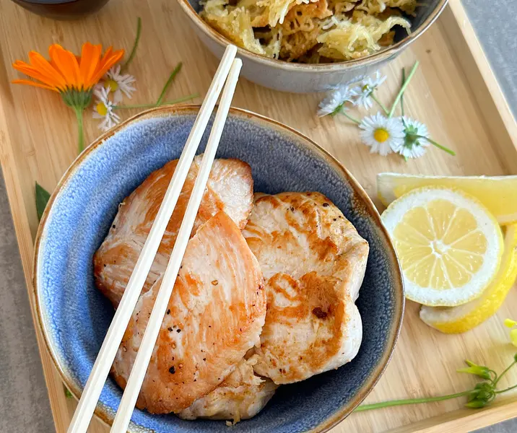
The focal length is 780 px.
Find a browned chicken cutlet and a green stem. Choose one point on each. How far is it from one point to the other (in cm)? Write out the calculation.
Browned chicken cutlet: pixel (198, 320), depth ≈ 33.5 cm
Green stem: pixel (410, 402), depth ≈ 38.2 cm
Difference across the image ≈ 11.0 cm
Depth difference = 38.2 - 33.5 = 4.7 cm
Distance = sqrt(difference across the image^2 + depth difference^2) = sqrt(11.0^2 + 4.7^2) = 12.0 cm
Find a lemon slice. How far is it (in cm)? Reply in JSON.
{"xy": [444, 245], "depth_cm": 39.6}
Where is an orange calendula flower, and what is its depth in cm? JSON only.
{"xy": [68, 73], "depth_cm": 39.6}
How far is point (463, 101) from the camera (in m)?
0.43
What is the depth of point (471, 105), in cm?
42.9
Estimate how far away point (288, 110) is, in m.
0.42
